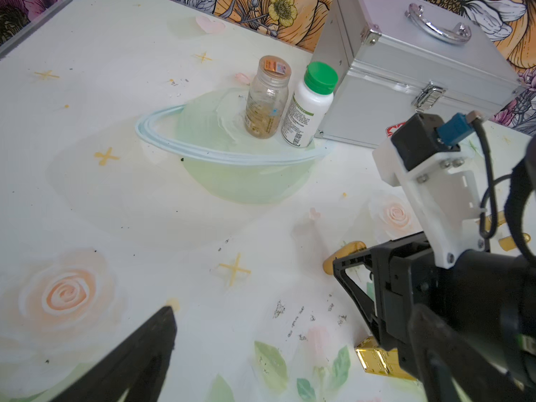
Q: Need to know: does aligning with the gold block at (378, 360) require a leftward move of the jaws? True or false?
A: false
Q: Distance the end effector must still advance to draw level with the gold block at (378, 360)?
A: Around 6.9 cm forward.
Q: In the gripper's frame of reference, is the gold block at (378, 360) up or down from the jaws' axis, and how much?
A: I'd say 15.1 cm down.
